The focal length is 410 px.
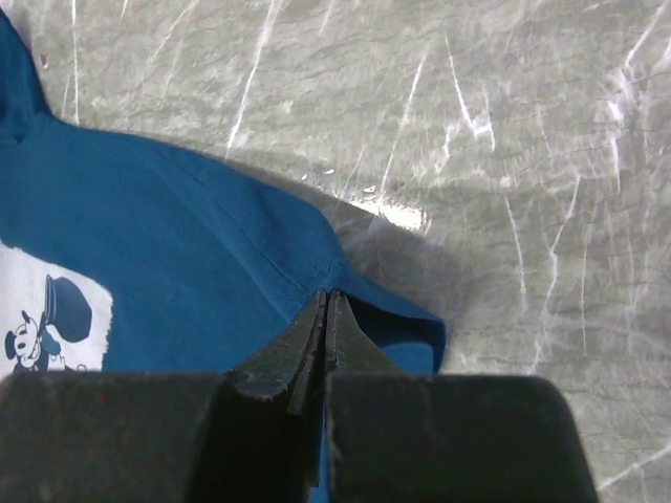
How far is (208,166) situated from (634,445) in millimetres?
288

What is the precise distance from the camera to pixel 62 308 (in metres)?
0.37

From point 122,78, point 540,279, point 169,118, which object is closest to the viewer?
point 540,279

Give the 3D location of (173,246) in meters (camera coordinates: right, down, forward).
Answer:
(-0.127, -0.002, 0.307)

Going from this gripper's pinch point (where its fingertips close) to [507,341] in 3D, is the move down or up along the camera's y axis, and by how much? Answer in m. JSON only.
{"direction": "down", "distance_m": 0.028}

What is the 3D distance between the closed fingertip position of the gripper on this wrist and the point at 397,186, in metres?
0.10

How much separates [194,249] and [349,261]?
0.12m

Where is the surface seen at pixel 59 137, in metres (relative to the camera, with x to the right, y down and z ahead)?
(-0.256, -0.100, 0.366)

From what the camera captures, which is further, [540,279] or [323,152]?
[323,152]

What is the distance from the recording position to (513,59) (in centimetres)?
20.1

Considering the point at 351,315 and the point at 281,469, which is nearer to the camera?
the point at 281,469

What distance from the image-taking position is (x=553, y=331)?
0.20 m

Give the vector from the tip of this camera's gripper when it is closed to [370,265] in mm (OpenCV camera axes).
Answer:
(21, -9, 88)

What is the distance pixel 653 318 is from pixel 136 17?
0.39 m

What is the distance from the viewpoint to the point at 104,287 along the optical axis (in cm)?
34.3

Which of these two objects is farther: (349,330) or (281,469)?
(349,330)

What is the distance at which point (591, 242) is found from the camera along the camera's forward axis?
0.618 ft

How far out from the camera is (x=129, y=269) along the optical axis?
0.33 meters

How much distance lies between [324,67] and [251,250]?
4.80 inches

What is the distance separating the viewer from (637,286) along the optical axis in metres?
0.18

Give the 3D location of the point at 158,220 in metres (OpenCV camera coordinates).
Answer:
(-0.141, -0.022, 0.313)

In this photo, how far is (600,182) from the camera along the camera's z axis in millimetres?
186

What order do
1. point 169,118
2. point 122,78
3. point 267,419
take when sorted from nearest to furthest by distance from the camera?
point 267,419, point 169,118, point 122,78

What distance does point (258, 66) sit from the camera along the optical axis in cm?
26.9

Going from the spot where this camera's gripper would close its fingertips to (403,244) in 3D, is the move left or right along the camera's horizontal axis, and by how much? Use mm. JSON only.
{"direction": "right", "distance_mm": 38}

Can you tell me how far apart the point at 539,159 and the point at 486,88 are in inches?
1.77

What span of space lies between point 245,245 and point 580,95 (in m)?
0.20
